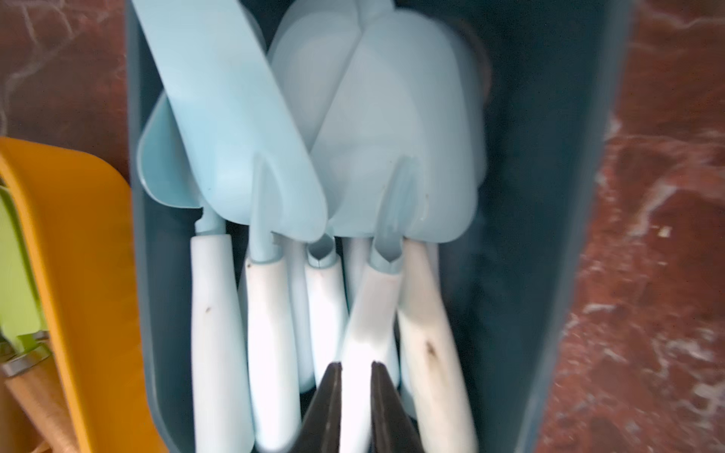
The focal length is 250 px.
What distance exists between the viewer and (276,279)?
0.359ft

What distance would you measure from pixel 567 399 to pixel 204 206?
0.232m

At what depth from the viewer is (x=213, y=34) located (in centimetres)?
8.8

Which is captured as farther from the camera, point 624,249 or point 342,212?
point 624,249

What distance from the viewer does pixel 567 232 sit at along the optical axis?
82mm

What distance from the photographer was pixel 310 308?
11.6 centimetres

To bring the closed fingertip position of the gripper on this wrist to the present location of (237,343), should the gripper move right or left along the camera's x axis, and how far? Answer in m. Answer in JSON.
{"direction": "left", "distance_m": 0.055}

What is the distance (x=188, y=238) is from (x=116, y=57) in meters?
0.143

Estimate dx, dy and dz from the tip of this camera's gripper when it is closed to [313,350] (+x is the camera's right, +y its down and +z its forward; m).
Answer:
(-0.020, 0.003, 0.024)

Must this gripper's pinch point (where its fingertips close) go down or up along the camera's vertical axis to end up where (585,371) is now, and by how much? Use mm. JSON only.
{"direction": "down", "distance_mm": 30}

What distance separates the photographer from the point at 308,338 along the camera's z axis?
0.121 meters

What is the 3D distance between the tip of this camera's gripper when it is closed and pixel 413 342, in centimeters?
3.1

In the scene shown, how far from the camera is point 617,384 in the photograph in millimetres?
150

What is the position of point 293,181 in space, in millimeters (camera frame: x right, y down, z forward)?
(-24, -17, 99)

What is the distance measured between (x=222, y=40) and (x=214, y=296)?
97 mm

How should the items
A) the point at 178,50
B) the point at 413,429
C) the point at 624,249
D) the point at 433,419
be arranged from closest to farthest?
the point at 413,429 < the point at 178,50 < the point at 433,419 < the point at 624,249

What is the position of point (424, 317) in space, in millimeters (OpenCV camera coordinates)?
(30, 36, 110)

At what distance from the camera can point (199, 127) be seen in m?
0.101

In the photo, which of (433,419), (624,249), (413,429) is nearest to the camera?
(413,429)

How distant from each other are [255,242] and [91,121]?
0.177 m

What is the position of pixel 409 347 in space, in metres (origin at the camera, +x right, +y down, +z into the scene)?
(0.024, 0.050, 0.114)

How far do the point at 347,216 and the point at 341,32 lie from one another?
0.069 metres

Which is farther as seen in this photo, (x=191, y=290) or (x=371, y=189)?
(x=191, y=290)

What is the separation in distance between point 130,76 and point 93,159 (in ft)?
0.353

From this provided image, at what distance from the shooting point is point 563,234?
0.083 metres

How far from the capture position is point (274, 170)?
99mm
